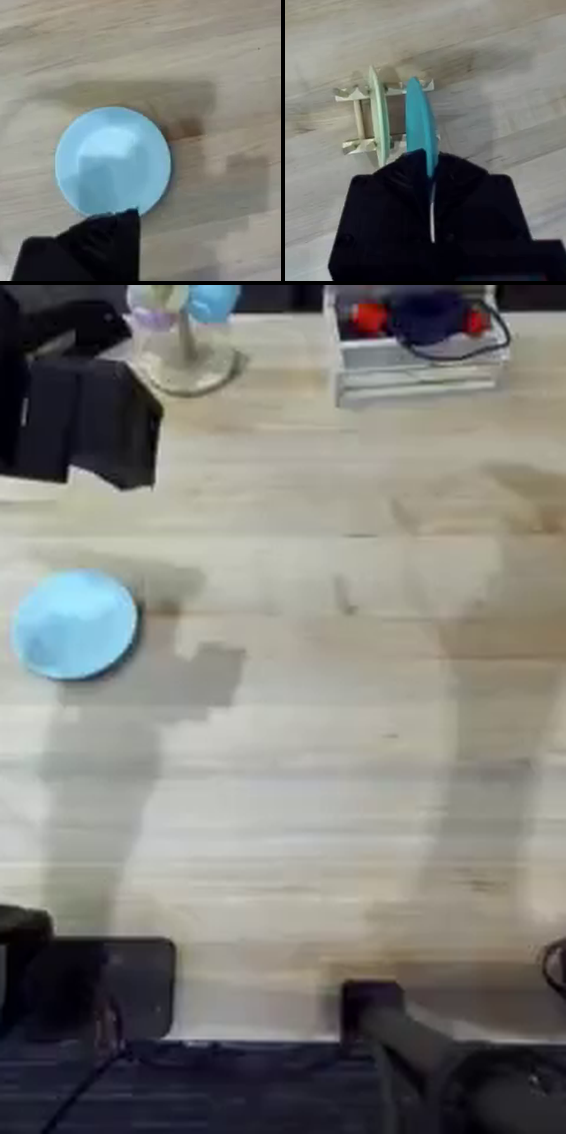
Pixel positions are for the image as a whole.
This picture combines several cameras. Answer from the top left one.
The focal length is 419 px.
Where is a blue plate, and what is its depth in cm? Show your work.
Location: (114, 161)
Edge pixels: (54, 162), (170, 160)
Apparent size = sqrt((170 - 54)**2 + (162 - 160)**2) = 116 px
Actual size ~ 11.6 cm
Depth = focal length * actual size / apparent size = 419 * 11.6 / 116 = 41.9 cm
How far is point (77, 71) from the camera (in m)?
0.41
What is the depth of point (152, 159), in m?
0.42
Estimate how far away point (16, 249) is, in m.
0.43
